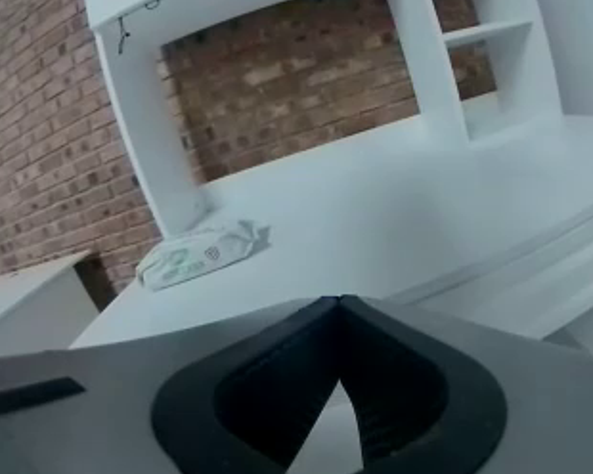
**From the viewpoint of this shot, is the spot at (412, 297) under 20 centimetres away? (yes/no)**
No

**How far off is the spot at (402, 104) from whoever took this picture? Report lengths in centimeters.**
74.6 centimetres

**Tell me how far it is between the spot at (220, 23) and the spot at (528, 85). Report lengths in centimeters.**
87.1 centimetres

